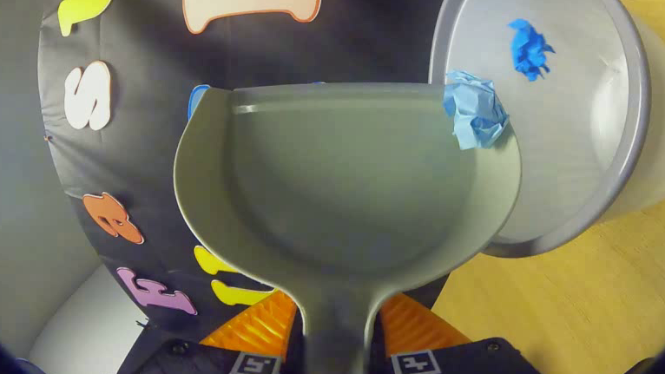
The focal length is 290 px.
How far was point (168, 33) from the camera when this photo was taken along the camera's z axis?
1.477 ft

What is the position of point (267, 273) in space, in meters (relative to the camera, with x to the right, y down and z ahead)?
(-0.032, 0.050, 0.131)

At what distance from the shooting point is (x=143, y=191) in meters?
0.62

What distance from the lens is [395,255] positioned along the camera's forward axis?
0.495 feet

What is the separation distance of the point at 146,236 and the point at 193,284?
0.727 ft

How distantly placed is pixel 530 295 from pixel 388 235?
0.41 m

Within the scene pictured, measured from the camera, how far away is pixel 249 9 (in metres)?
0.44

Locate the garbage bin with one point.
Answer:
(586, 105)

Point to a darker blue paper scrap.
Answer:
(529,49)

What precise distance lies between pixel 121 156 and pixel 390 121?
0.72 m

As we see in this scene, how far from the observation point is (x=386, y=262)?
0.15 metres

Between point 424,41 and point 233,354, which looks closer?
point 233,354

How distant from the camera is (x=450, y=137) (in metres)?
0.17

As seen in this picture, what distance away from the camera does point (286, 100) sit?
18.7cm

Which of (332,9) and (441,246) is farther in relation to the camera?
(332,9)

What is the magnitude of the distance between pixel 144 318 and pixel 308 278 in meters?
1.32

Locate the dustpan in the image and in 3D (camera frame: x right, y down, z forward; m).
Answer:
(345, 182), at (0.008, -0.003, 0.168)

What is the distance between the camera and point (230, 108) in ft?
0.63

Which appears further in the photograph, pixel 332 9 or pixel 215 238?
pixel 332 9

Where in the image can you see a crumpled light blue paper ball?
(477, 115)

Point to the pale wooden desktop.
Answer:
[614, 296]

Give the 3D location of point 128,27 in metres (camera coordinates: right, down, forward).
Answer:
(-0.512, -0.426, 0.429)
